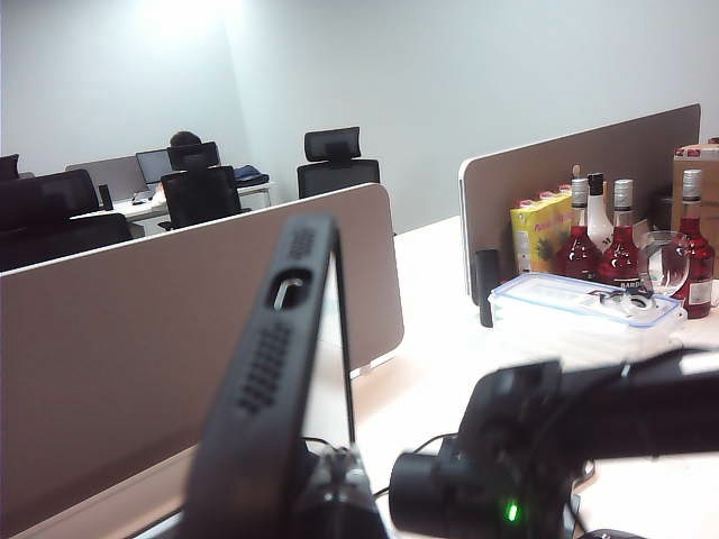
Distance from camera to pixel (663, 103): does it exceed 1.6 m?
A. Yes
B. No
A
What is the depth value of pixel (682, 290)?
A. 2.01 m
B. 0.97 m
B
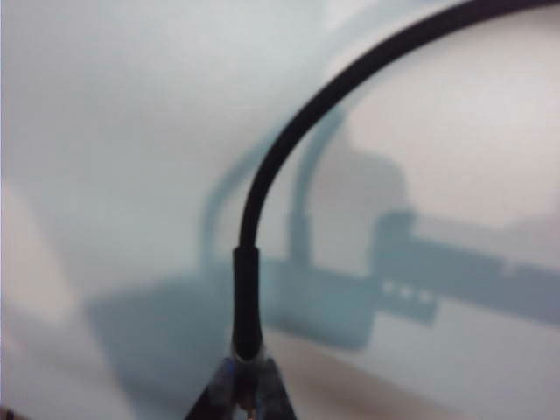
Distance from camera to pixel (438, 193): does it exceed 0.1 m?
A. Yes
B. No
B
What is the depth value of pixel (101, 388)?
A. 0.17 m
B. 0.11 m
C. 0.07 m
A
